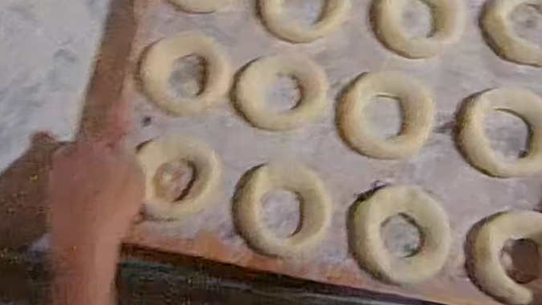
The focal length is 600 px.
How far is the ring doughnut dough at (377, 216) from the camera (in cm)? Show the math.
Endpoints: (347, 234), (451, 234)
Physical size ≈ 8.8 cm
Apparent size = 451 - 347 = 104 px
Distance from the camera = focal length × physical size / apparent size = 600 × 8.8 / 104 = 50.8 cm
